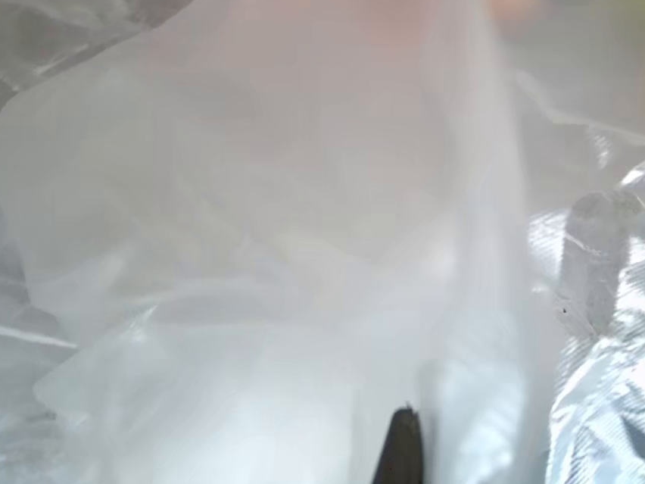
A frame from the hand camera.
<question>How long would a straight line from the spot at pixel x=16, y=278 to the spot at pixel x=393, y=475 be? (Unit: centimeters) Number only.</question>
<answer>26</answer>
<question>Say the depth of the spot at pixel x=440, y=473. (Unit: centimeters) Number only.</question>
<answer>8</answer>
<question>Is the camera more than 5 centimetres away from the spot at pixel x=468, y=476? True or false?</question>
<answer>True</answer>
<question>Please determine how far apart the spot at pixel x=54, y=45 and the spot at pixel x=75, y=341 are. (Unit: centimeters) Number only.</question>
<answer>15</answer>
